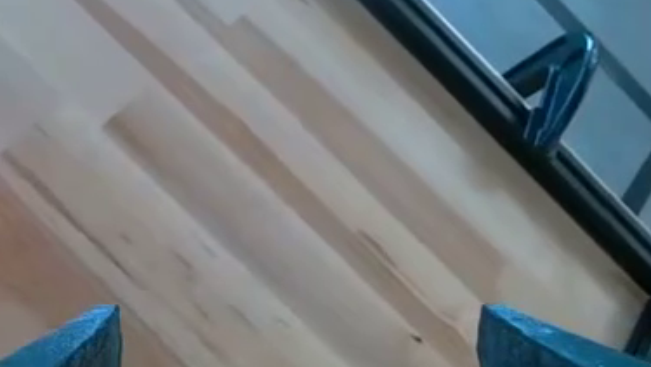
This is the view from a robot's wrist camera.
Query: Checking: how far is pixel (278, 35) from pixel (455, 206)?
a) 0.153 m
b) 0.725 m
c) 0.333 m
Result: a) 0.153 m
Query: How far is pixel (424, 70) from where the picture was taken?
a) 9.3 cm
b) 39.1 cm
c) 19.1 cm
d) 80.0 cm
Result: b) 39.1 cm
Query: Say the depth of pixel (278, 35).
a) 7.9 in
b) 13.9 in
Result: b) 13.9 in
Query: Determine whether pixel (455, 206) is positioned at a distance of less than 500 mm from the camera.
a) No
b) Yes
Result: b) Yes
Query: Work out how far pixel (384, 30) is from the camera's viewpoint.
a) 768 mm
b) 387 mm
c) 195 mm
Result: b) 387 mm
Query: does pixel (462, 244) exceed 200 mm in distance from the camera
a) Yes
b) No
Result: a) Yes
